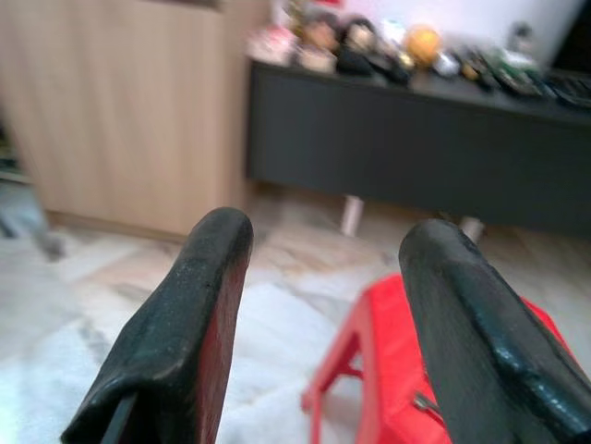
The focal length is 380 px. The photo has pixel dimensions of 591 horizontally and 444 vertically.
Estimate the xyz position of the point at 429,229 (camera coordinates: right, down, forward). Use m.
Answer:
(0.034, 0.002, 0.096)

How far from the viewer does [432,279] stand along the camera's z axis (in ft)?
0.27

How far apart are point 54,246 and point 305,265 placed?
0.76 metres

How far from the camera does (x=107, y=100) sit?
2.914 feet

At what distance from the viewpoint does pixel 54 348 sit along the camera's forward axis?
2.864ft

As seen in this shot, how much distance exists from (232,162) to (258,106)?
6.75 inches

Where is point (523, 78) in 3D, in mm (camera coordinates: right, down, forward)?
(716, -458, 1173)

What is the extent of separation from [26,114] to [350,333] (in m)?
0.95

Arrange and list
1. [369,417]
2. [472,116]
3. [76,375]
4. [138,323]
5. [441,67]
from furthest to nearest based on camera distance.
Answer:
[441,67]
[472,116]
[76,375]
[369,417]
[138,323]

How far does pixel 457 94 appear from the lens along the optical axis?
96.1 cm

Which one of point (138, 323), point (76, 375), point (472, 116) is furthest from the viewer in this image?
point (472, 116)

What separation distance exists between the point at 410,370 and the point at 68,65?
95.0cm

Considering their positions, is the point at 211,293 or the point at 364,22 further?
the point at 364,22

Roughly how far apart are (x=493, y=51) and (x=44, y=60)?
1.31 m

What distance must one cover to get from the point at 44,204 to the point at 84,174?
20.5 centimetres

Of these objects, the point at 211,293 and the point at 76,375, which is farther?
the point at 76,375

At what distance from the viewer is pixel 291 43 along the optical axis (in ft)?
3.15

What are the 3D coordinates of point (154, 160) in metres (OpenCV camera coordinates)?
(-0.368, -0.160, 0.962)

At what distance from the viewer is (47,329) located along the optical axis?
0.91 meters

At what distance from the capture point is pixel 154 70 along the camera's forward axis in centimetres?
83.8

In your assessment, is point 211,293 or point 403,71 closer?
point 211,293

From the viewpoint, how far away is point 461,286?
71mm

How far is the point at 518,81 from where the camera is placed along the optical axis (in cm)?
109.3
